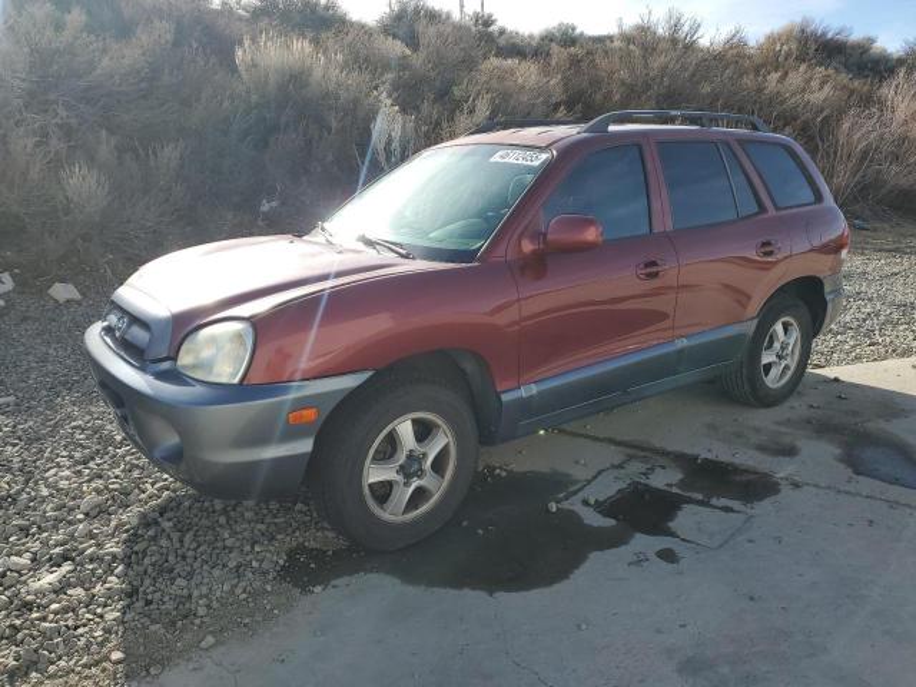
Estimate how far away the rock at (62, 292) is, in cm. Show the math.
Edge pixels: (48, 294), (78, 290)
Actual size ≈ 26.9 cm
Apparent size = √((78 - 48)² + (294 - 290)²) = 30 px
Focal length ≈ 780 px
Depth = focal length × actual size / apparent size = 780 × 26.9 / 30 = 699.4 cm
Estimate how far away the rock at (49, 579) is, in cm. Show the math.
Edge pixels: (30, 592), (73, 565)
Actual size ≈ 21.0 cm
Apparent size = √((73 - 30)² + (592 - 565)²) = 51 px
Depth = focal length × actual size / apparent size = 780 × 21.0 / 51 = 321.2 cm
